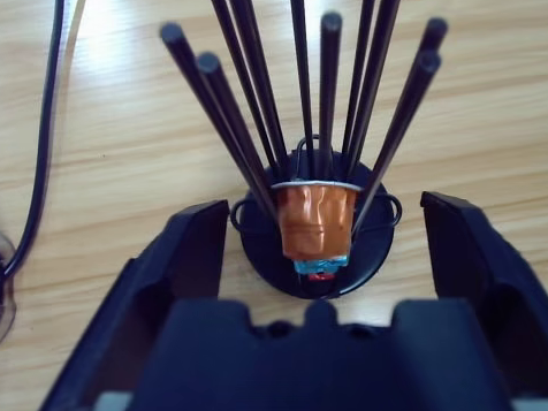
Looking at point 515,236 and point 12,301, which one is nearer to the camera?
point 515,236

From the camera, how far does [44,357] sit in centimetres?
24.4

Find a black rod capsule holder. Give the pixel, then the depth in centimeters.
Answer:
[312,288], 22.8 centimeters

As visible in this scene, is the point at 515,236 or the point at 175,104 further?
the point at 175,104

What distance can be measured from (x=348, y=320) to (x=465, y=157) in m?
0.155

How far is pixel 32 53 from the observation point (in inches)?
12.61

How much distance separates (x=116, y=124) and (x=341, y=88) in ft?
0.595

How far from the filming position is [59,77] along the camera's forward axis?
31.0 centimetres

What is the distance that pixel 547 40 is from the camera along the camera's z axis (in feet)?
0.888

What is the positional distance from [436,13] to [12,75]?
365 mm

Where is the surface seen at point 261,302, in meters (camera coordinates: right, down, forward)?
(-0.008, 0.067, 0.238)

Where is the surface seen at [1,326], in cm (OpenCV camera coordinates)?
(-18.1, 8.1, 24.7)

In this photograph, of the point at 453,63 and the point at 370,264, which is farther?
the point at 453,63

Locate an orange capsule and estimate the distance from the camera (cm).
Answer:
(316,219), 11.7 cm

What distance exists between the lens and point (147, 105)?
11.56 inches

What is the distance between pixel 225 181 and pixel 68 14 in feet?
0.706

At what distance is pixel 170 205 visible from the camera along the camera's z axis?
10.49 inches

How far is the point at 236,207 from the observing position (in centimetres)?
25.4

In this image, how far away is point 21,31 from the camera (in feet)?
1.079

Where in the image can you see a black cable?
[48, 98]
